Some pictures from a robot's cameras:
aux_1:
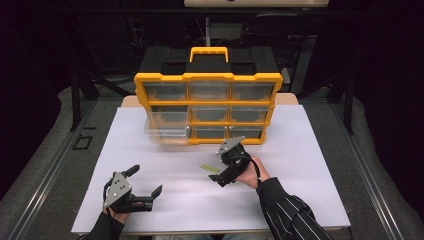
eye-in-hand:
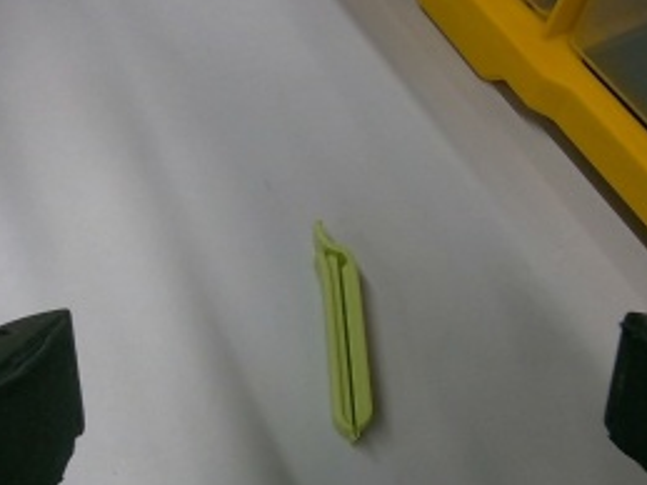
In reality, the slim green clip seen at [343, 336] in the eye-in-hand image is 1.2 centimetres wide.
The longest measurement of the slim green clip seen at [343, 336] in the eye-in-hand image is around 5.8 centimetres.
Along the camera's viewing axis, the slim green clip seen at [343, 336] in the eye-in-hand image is 15.4 centimetres out.
